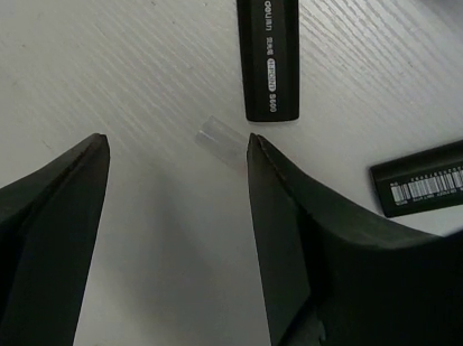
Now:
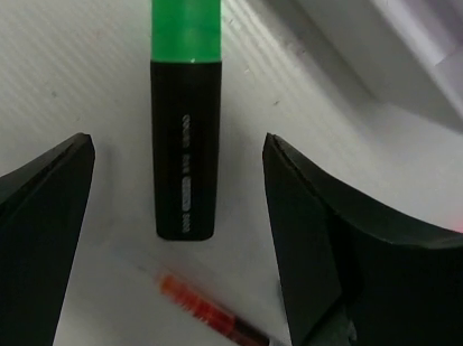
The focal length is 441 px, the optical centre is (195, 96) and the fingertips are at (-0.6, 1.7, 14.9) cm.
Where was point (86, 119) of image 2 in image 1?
[180, 21]
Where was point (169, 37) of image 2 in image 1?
out of view
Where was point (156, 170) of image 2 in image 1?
[243, 59]
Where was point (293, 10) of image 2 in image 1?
out of view
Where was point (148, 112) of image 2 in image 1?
[234, 7]
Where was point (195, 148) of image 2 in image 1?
[277, 32]
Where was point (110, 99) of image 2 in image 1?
[200, 1]
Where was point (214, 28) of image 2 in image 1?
out of view
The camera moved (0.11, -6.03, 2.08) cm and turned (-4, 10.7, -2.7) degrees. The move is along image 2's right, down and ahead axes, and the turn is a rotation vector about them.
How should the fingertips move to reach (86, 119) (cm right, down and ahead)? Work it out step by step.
Same point in image 1: (180, 21)
Lens distortion: small
Corrected for the turn = (180, 21) rotated by (4, -10.7, 2.7) degrees = (100, -16)
Disparity in y = -16 − 119 = -135 px
Pixels from centre = -16 − 96 = -112 px
Depth = (focal length × move down − pixels from centre × move ahead) / disparity = (441 × (-6.03) − (-112) × 2.08) / (-135) = (-2659.23 − (-232.96)) / (-135) = -2426.27 / (-135) = 18.0 cm
Right of the camera = (x − centre x) × depth / focal length = (86 − 195) × 18.0 / 441 = -4.4 cm
Down from the camera = (y − centre y) × depth / focal length = (119 − 96) × 18.0 / 441 = 0.9 cm
From the fingertips = (right, down, depth) − fingertips = (-4.4, 0.9, 18.0) − (-0.6, 1.7, 14.9) = (-3.8, -0.8, 3.1) cm
Would closing now pinch that exact spot? no
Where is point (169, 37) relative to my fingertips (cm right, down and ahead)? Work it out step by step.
Same point in image 1: out of view, so can't triangulate
Depth by eye ≈ 16.2 cm
Right of the camera = (x − centre x) × depth / focal length = (169 − 195) × 16.2 / 441 = -1.0 cm
Down from the camera = (y − centre y) × depth / focal length = (37 − 96) × 16.2 / 441 = -2.2 cm
From the fingertips = (right, down, depth) − fingertips = (-1.0, -2.2, 16.2) − (-0.6, 1.7, 14.9) = (-0.4, -3.9, 1.3) cm
Would closing now pinch that exact spot? no
